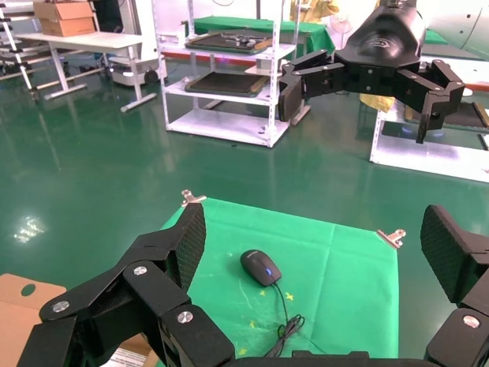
I need the width of the mouse seen at x=258, y=264.

0.05m

The mouse seen at x=258, y=264, length end to end?

0.09m

